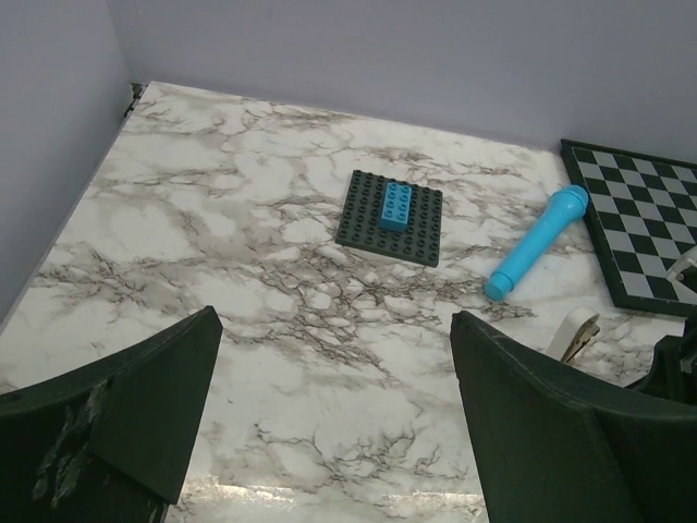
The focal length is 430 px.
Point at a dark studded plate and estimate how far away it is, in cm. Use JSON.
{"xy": [365, 229], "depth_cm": 52.8}
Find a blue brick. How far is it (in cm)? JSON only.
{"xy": [394, 205], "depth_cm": 53.1}
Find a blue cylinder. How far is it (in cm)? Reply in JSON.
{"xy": [536, 242], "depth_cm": 53.2}
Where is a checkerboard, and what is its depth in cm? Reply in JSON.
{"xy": [643, 234], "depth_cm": 59.2}
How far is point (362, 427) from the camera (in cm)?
39.8
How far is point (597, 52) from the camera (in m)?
0.58
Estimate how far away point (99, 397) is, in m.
0.08
